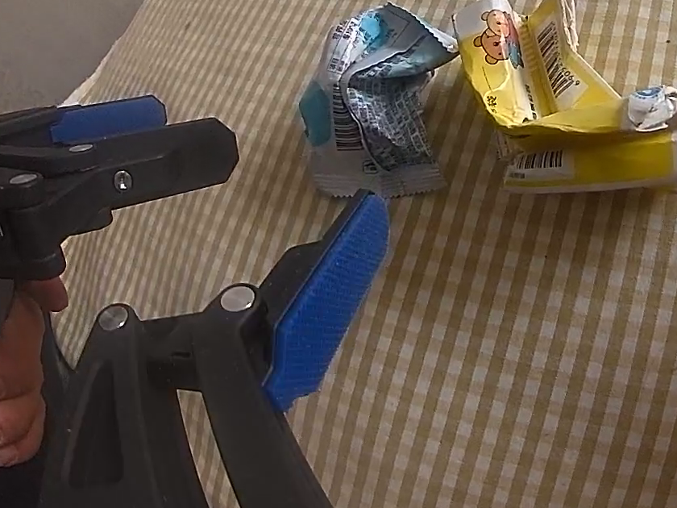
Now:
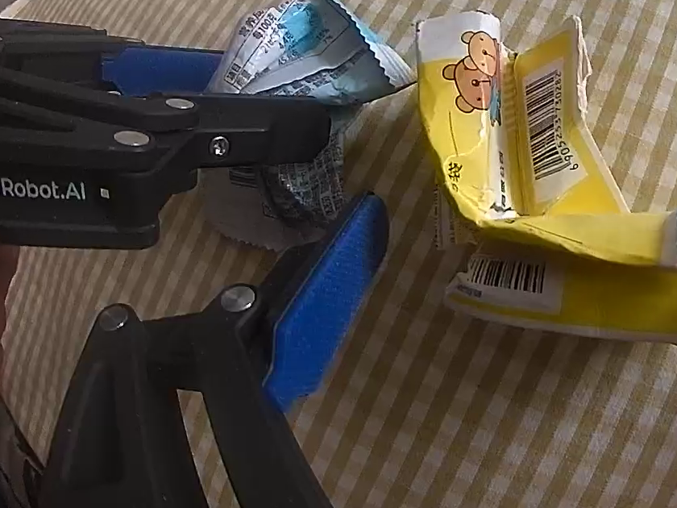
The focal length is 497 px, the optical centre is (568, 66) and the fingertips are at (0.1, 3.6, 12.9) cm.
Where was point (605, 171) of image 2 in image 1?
[602, 83]
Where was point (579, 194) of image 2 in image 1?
[585, 100]
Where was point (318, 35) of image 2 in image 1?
[387, 33]
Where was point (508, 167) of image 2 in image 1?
[535, 94]
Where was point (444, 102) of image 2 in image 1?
[478, 61]
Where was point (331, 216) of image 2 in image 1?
[422, 149]
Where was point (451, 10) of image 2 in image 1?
[475, 3]
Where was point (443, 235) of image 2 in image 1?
[502, 150]
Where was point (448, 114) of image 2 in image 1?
[481, 67]
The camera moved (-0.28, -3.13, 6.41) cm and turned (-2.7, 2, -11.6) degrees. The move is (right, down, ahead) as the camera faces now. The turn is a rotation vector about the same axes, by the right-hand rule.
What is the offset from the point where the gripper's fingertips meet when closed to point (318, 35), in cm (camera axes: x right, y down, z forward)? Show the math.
Match in image 1: (387, 33)
Lens distortion: large, but it mostly cancels out here
With the camera's turn undone = (387, 33) rotated by (2.7, -2, 11.6) degrees = (379, -29)
Shift in y = -29 − 35 = -64 px
Pixels from centre = -29 − 66 = -95 px
Depth = (focal length × move down − pixels from centre × move ahead) / shift = (497 × (-3.13) − (-95) × 6.41) / (-64) = (-1555.61 − (-608.95)) / (-64) = -946.66 / (-64) = 14.8 cm
Right of the camera ≈ -8.1 cm
Down from the camera ≈ -1.0 cm
From the fingertips = (right, down, depth) − fingertips = (-8.1, -1.0, 14.8) − (0.1, 3.6, 12.9) = (-8.2, -4.6, 1.9) cm
Between the fingers? no
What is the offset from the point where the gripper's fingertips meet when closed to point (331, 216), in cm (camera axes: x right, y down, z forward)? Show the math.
Match in image 1: (422, 149)
Lens distortion: too large to triangulate
Depth by eye ≈ 12.4 cm
Right of the camera ≈ -6.7 cm
Down from the camera ≈ 4.2 cm
From the fingertips = (right, down, depth) − fingertips = (-6.7, 4.2, 12.4) − (0.1, 3.6, 12.9) = (-6.8, 0.6, -0.5) cm
Between the fingers? no
